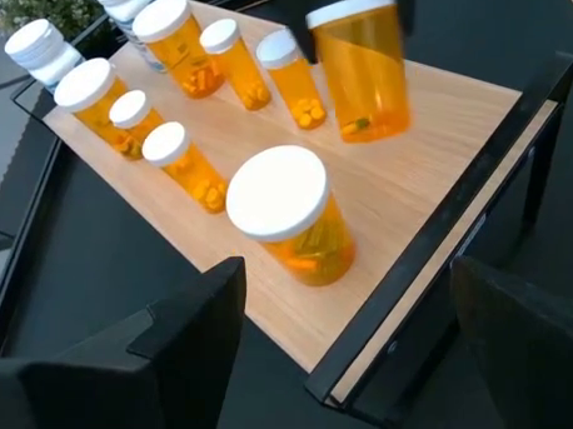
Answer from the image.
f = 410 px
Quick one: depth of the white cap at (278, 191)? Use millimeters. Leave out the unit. 169
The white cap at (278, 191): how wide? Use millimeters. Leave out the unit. 45
